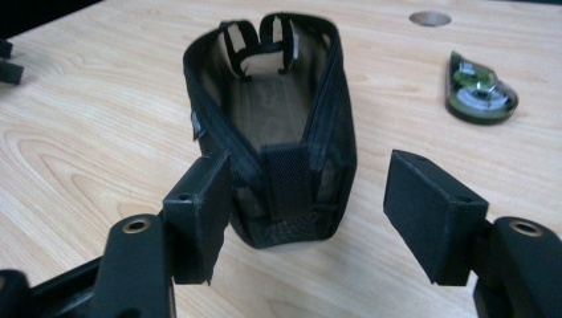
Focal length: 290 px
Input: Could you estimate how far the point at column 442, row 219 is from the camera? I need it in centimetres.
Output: approx. 7.2 centimetres
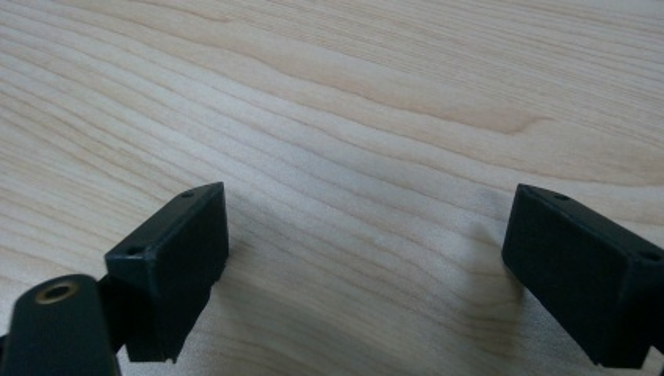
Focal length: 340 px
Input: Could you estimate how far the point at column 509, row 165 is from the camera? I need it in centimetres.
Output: approx. 11.4 centimetres
